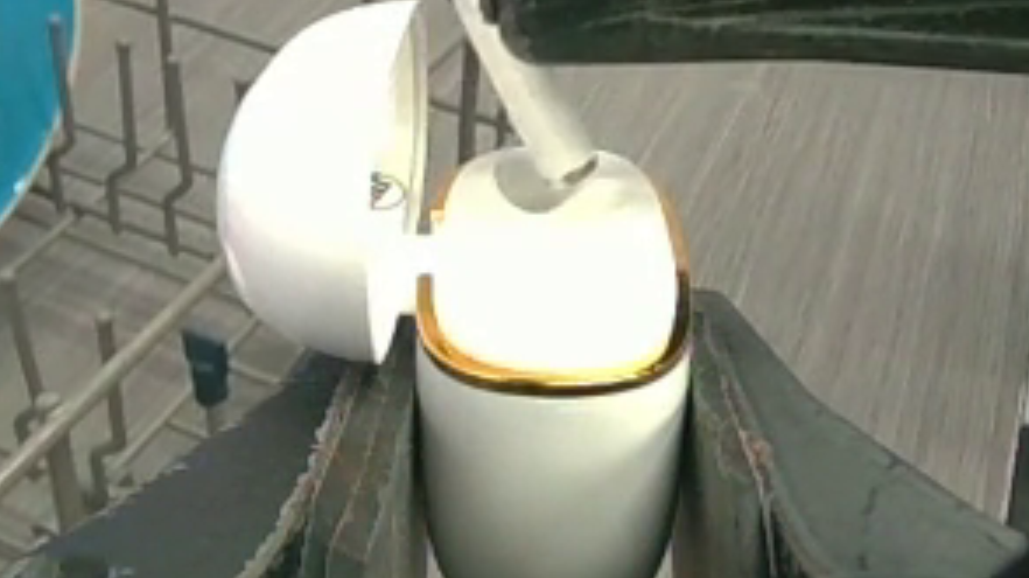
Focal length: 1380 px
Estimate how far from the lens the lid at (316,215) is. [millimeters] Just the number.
102
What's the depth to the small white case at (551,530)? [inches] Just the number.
4.3
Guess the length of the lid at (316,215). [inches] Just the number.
1.1
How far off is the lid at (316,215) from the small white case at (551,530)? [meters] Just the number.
0.032
